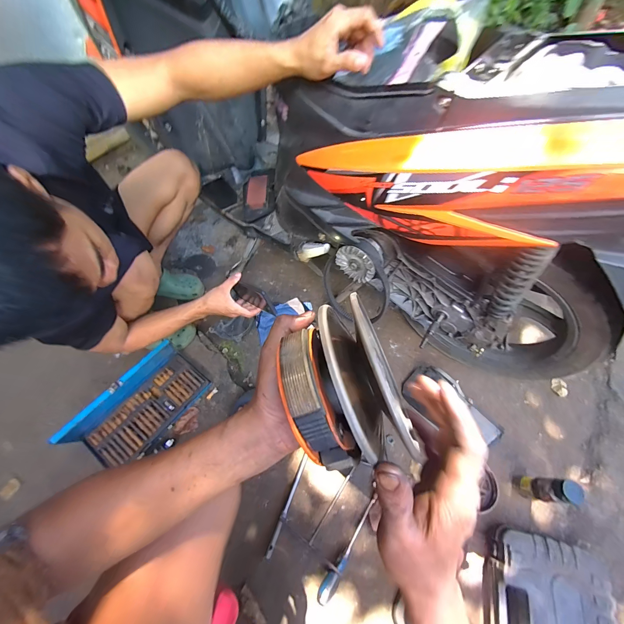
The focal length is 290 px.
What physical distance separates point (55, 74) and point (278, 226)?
1.666ft

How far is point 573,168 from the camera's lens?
0.315 metres

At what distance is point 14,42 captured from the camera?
3.220 feet

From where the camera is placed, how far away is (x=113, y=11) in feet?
1.873

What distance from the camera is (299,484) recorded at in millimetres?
781

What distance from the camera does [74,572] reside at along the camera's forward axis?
0.780 feet

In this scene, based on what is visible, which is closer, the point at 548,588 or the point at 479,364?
the point at 548,588

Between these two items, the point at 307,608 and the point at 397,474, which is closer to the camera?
the point at 397,474

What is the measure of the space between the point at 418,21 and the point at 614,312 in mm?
622

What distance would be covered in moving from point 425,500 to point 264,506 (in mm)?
689

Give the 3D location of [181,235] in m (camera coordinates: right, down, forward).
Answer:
(-0.545, -0.320, 1.208)

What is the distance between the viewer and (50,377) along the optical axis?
3.359 feet

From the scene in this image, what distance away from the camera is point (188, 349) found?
36.57 inches

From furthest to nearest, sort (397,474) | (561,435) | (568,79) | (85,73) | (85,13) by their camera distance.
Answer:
(561,435) > (85,13) > (85,73) > (568,79) > (397,474)

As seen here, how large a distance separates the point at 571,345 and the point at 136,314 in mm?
989

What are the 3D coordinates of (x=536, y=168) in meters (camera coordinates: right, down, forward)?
(0.258, -0.165, 0.332)

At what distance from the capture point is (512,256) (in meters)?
0.509

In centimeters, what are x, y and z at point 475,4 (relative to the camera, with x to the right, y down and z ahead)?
(26.4, -49.7, 46.6)

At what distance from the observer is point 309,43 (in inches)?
16.60

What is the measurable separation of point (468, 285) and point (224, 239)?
38.51 inches

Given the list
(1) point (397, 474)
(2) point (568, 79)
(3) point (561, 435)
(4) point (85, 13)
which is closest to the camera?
(1) point (397, 474)

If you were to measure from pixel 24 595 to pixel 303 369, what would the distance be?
0.837 ft

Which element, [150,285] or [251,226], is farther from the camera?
[251,226]
